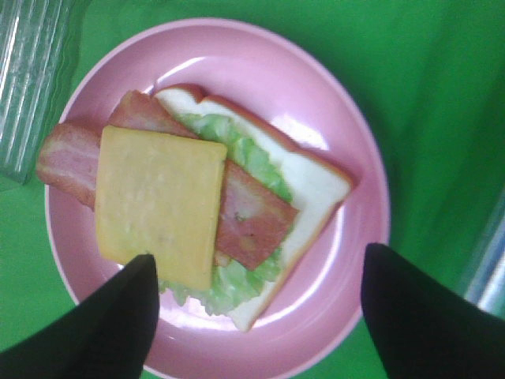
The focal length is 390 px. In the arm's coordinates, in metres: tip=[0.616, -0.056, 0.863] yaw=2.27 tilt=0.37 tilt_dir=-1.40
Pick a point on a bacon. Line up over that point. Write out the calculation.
Bacon: at (256, 219)
Where the gripper would land: (307, 201)
Gap right in the image ~ -0.025 m
Gap up in the image ~ -0.010 m
Image right, in the arm's axes = (cos(yaw), sin(yaw)) = (cos(2.27), sin(2.27)) = (-0.644, 0.765)
Image up, in the arm's axes = (-sin(yaw), cos(yaw)) = (-0.765, -0.644)
Move = gap right * image right + gap up * image up = -0.025 * (-0.644, 0.765) + (-0.010) * (-0.765, -0.644) = (0.024, -0.013) m
Target = tip + move = (0.616, -0.056) + (0.024, -0.013) = (0.640, -0.069) m
Distance to move = sqrt(0.024**2 + (-0.013)**2) = 0.027 m
Lined up before the move (within 0.02 m)? 0.027 >= 0.02, so no
